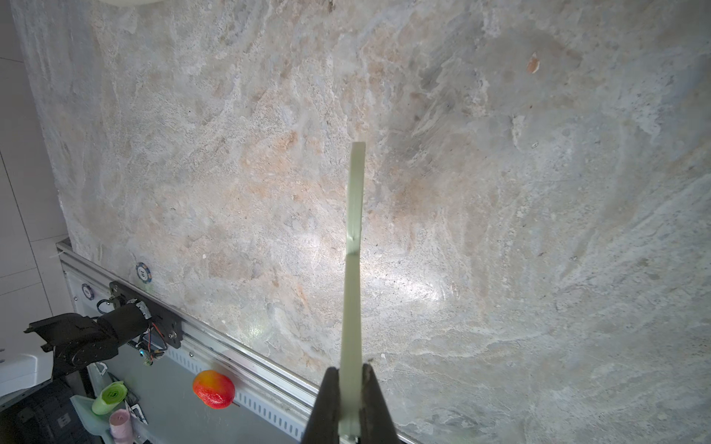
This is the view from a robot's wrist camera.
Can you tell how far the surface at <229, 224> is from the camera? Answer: 357mm
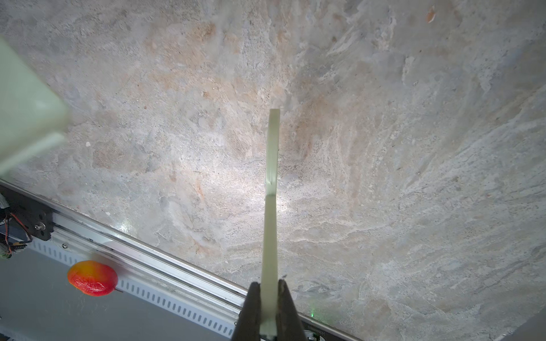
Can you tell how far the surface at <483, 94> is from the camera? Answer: 196mm
